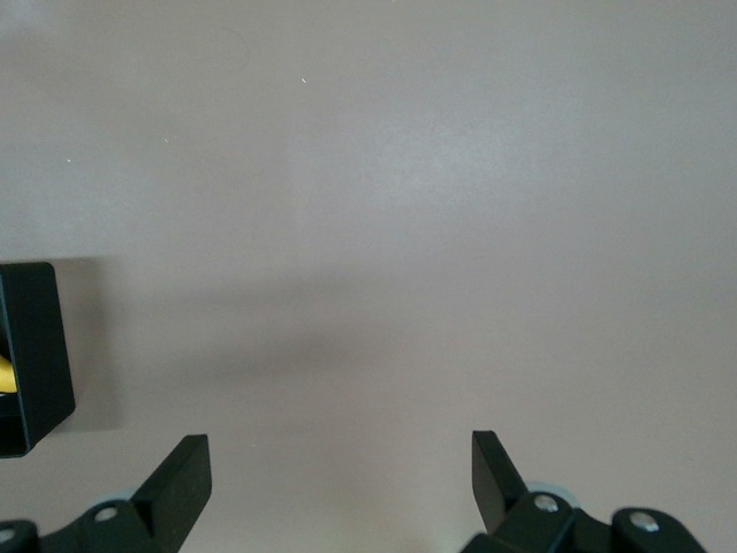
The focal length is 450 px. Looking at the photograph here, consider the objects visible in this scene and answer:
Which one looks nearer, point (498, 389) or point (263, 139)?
point (263, 139)

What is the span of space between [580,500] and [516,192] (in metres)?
0.47

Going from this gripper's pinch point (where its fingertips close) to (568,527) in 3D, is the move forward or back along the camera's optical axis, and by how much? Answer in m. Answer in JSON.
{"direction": "back", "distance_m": 0.067}

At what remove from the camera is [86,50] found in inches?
22.53

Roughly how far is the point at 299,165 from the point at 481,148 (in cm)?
24.2

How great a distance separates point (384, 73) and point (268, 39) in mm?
154

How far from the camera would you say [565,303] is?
2.021 feet

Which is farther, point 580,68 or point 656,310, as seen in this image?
point 656,310

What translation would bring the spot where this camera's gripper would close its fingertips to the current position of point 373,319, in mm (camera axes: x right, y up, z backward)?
(14, 2, -459)

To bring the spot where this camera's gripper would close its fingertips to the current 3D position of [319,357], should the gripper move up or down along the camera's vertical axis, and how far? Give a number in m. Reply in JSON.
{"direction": "down", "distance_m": 0.053}

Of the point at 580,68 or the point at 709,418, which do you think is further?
the point at 709,418

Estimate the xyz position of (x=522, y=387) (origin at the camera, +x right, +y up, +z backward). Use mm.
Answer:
(215, -156, -635)

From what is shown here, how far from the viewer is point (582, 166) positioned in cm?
58.9

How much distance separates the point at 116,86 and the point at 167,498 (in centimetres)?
62.1

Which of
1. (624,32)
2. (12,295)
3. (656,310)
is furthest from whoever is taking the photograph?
(656,310)

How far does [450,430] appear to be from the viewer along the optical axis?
645 millimetres

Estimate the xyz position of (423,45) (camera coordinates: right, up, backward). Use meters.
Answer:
(0.066, 0.299, -0.568)

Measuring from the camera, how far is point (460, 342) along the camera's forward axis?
0.63 meters

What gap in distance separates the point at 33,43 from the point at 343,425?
0.66 metres

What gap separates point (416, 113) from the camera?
58.1cm

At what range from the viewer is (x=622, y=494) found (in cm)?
65.8

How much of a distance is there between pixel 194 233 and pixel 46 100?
10.03 inches

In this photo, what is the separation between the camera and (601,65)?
1.869ft

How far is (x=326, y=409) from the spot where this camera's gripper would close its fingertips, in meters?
0.50

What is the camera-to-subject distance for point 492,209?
1.963 feet

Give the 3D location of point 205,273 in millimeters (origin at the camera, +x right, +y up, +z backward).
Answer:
(-229, 6, -615)

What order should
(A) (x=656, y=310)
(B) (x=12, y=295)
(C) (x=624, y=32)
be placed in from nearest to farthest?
(B) (x=12, y=295)
(C) (x=624, y=32)
(A) (x=656, y=310)
